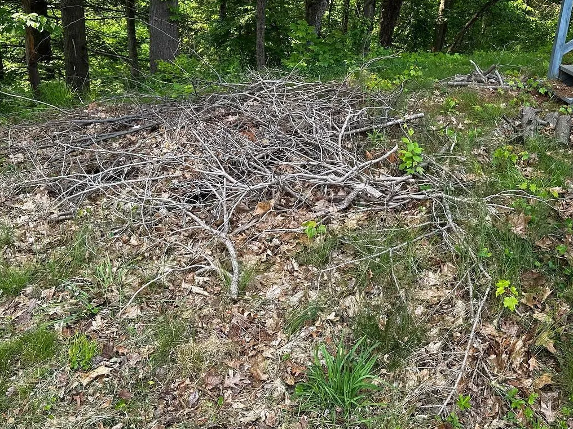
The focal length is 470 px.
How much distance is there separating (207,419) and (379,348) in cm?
113

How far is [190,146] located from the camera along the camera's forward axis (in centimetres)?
499

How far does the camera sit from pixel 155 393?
3.07 metres

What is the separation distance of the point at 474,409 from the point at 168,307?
2.16 meters

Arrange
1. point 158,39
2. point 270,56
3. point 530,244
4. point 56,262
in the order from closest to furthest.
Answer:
point 530,244
point 56,262
point 158,39
point 270,56

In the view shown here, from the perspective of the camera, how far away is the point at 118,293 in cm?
372

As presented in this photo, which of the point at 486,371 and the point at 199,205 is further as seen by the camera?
the point at 199,205

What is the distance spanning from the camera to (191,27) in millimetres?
12807

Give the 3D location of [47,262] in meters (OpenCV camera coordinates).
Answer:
(-1.94, 0.38, 4.09)

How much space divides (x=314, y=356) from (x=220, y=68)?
7435mm

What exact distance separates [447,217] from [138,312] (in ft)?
8.02

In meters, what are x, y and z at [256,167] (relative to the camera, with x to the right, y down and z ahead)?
(-0.28, -0.46, 4.61)

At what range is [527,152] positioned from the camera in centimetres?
446

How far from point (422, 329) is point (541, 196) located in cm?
166

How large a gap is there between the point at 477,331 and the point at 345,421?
1028 mm

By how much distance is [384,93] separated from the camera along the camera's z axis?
18.5 ft

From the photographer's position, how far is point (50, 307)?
12.0 ft

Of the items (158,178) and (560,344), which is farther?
(158,178)

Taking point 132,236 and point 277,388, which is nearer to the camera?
point 277,388

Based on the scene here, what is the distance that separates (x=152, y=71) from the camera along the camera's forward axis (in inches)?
334

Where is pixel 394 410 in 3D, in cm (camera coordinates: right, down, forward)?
(63, 113, 279)

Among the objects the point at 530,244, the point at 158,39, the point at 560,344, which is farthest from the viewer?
the point at 158,39

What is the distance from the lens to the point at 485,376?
113 inches
